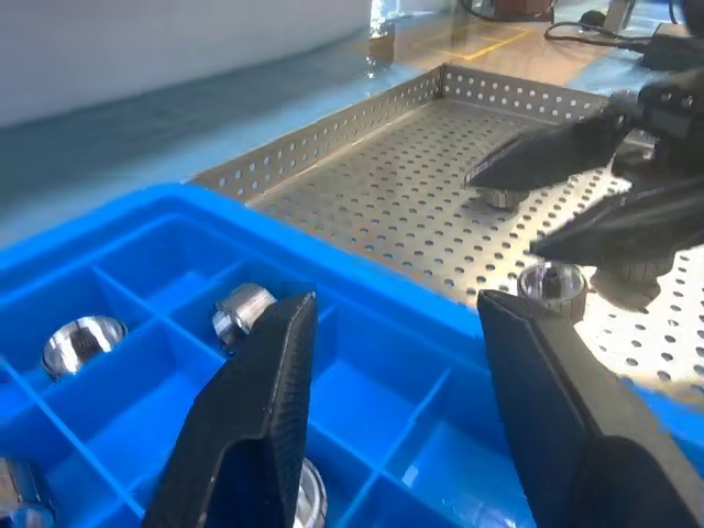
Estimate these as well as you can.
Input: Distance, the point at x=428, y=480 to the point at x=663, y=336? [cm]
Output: 16.5 cm
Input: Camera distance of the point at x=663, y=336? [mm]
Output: 235 mm
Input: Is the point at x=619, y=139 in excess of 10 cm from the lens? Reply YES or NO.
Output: YES
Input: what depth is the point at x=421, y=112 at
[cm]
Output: 52.1 cm
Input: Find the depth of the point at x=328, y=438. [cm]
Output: 14.7 cm
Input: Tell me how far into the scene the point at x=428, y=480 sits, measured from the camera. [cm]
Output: 16.3 cm
